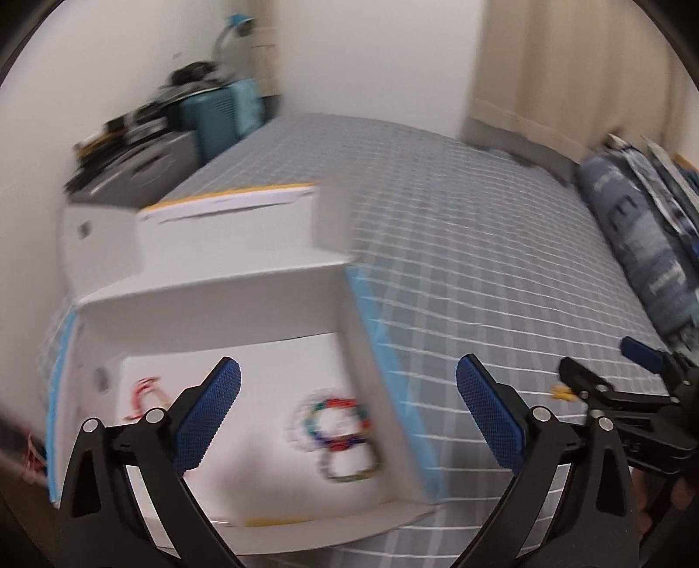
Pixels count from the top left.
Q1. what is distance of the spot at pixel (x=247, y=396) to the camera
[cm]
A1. 27.6 centimeters

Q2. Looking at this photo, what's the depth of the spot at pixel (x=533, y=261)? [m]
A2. 0.526 meters

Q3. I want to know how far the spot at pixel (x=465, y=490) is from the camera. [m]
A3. 0.213 meters

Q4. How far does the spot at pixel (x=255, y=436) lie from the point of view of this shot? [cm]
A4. 24.7 centimeters

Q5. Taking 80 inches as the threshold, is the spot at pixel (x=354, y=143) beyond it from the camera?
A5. no

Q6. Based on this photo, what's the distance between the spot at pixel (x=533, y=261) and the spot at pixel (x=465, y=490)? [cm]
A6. 52.6 centimeters

